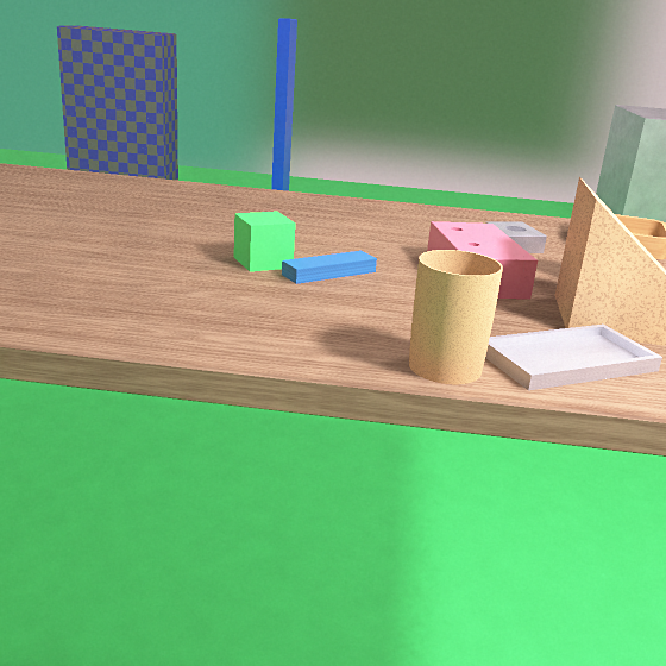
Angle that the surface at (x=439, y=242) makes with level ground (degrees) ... 89
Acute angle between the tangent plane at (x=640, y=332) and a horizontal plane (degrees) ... 90
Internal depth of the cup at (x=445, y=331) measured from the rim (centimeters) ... 7.8
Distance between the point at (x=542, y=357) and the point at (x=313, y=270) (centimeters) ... 24.5
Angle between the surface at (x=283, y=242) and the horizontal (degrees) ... 90
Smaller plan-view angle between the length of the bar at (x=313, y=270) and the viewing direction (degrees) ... 55
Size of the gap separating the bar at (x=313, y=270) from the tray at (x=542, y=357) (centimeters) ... 19.6
